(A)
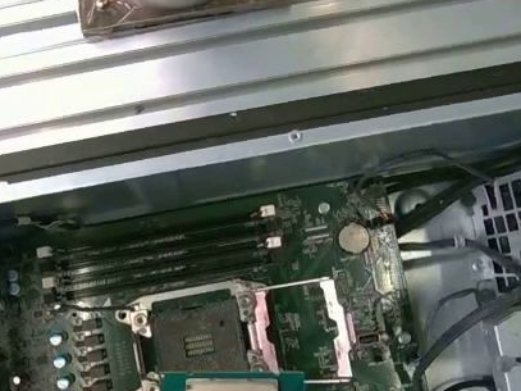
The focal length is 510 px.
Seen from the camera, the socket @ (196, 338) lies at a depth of thirty-two centimetres.
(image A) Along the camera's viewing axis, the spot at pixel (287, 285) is thirty-one centimetres out.
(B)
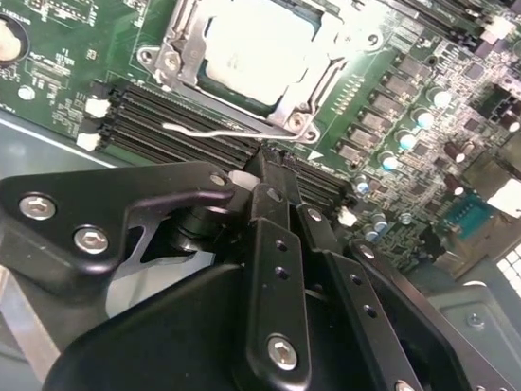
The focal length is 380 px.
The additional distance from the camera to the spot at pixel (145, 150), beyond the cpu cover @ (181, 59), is three centimetres.
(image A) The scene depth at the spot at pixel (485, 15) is forty-one centimetres.
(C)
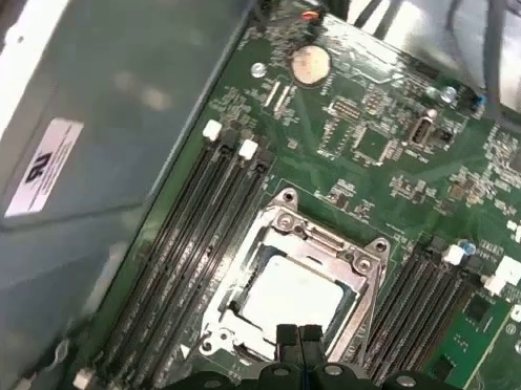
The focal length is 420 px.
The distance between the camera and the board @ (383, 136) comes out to twenty-two centimetres.
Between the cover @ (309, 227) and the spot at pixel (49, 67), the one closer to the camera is the spot at pixel (49, 67).
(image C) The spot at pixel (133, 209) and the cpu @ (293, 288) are nine centimetres apart.
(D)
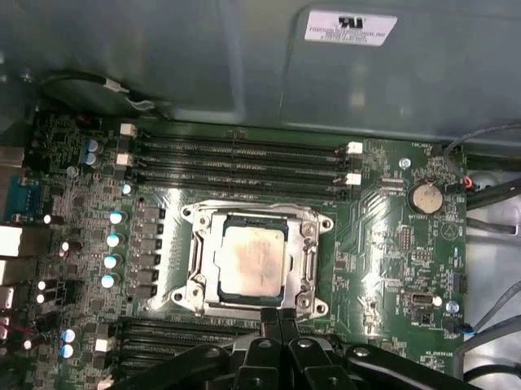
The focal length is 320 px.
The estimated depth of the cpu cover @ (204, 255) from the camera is twenty-one centimetres.
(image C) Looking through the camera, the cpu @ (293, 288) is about twenty-two centimetres away.
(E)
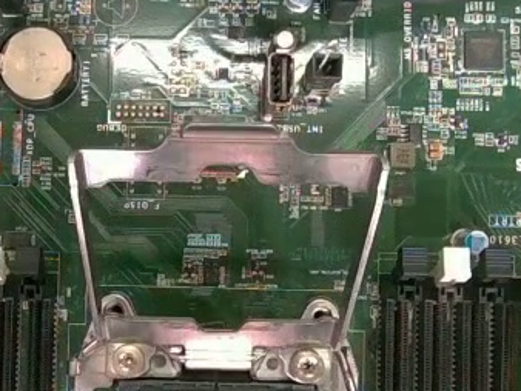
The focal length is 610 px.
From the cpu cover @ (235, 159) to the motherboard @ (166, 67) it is three centimetres.
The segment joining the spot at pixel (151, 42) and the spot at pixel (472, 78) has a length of nine centimetres.
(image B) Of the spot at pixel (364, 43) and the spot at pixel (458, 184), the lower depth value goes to the spot at pixel (364, 43).
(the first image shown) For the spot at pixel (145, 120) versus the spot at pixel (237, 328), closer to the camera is the spot at pixel (237, 328).
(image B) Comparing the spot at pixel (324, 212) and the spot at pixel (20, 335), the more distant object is the spot at pixel (324, 212).
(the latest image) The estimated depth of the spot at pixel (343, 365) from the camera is sixteen centimetres.
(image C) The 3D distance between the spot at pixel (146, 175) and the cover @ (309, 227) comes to nine centimetres.
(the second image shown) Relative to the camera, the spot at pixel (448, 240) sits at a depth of twenty-three centimetres.
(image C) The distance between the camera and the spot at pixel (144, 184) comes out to twenty-one centimetres.
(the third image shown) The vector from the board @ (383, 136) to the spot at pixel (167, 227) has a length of twelve centimetres.
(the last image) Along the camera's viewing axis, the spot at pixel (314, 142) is seventeen centimetres out.
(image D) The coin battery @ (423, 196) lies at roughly twenty-one centimetres from the camera.
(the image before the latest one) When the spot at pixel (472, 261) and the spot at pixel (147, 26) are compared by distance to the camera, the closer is the spot at pixel (147, 26).
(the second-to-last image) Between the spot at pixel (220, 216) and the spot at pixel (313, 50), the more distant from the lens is the spot at pixel (220, 216).
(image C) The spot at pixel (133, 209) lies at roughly twenty-one centimetres from the camera.
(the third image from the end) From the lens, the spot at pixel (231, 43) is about twenty-one centimetres away.
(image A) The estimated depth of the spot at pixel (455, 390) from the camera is thirty-four centimetres.
